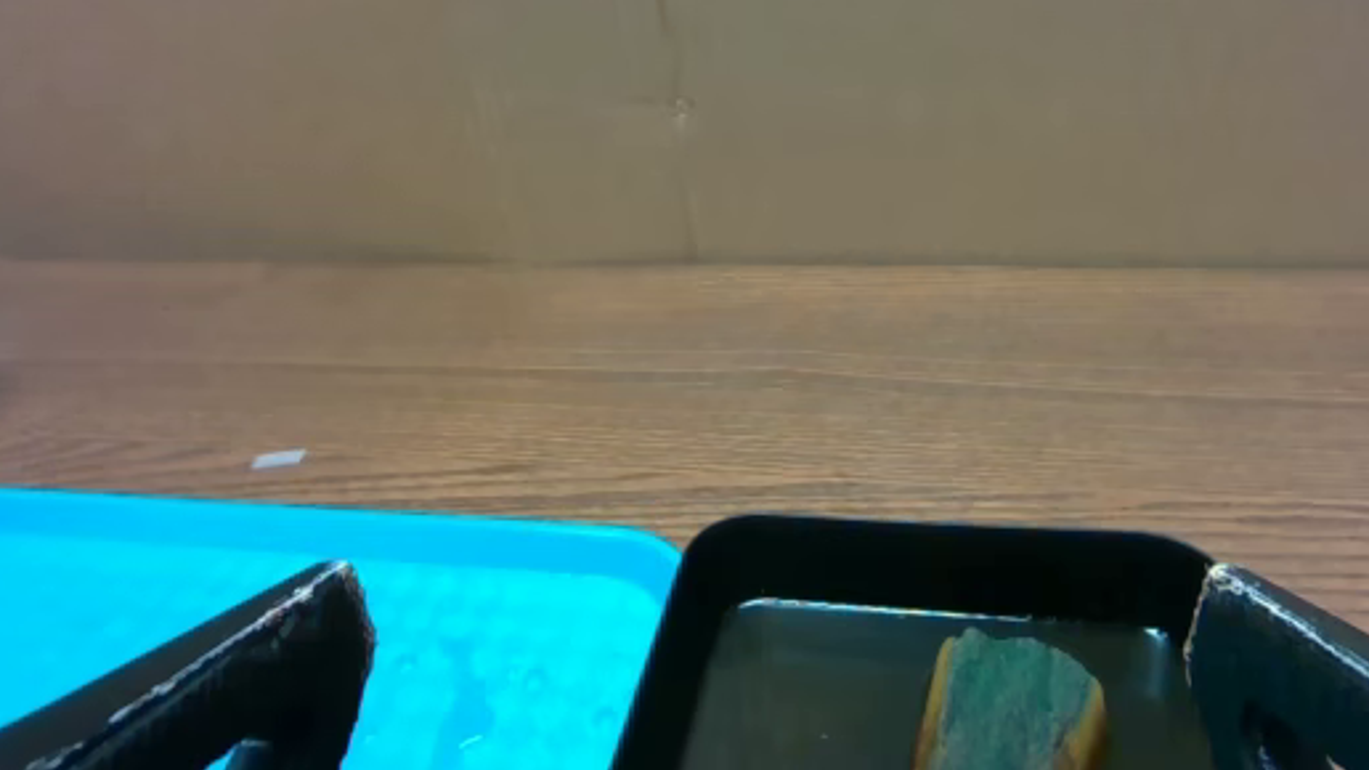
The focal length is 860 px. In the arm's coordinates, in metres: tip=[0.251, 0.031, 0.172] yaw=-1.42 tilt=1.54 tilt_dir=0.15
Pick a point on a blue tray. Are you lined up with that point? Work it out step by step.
Blue tray: pixel (78, 574)
Where the gripper would land if it went straight down: below the image
Error right in the image ≈ -0.323 m
Error up in the image ≈ 0.214 m
Image right, in the arm's axes = (cos(yaw), sin(yaw)) = (cos(-1.42), sin(-1.42)) = (0.150, -0.989)
Image up, in the arm's axes = (-sin(yaw), cos(yaw)) = (0.989, 0.150)
Move = error right · image right + error up · image up = -0.323 · (0.150, -0.989) + 0.214 · (0.989, 0.150) = (0.163, 0.352) m
New position = tip + move = (0.251, 0.031) + (0.163, 0.352) = (0.414, 0.383) m
Distance to move = √(0.163² + 0.352²) = 0.388 m
Lined up (within 0.02 m)? 0.388 ≥ 0.02, so no
